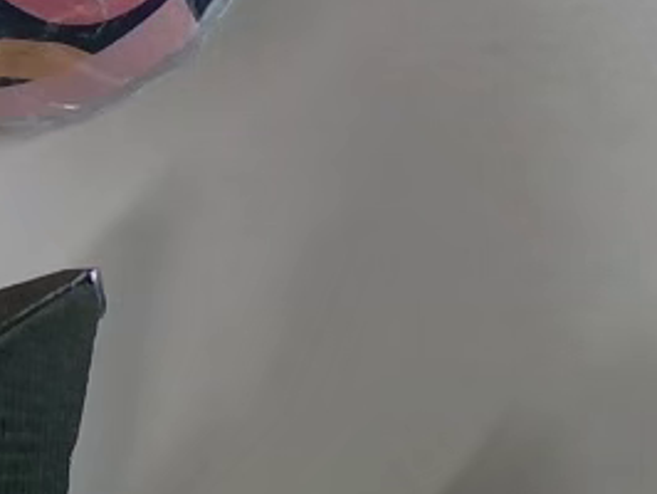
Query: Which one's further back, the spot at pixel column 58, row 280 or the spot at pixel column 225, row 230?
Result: The spot at pixel column 225, row 230.
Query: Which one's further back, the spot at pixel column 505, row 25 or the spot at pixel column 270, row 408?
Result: The spot at pixel column 505, row 25.
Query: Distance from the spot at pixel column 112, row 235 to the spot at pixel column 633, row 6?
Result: About 8.7 cm.
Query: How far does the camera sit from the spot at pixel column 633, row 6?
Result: About 14.8 cm.
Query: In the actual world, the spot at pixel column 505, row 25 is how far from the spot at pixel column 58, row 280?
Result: About 8.6 cm.
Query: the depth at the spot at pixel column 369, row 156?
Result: About 14.5 cm.
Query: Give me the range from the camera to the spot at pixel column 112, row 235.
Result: About 14.5 cm.
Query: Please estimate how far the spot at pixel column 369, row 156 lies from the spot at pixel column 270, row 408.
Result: About 4.1 cm.
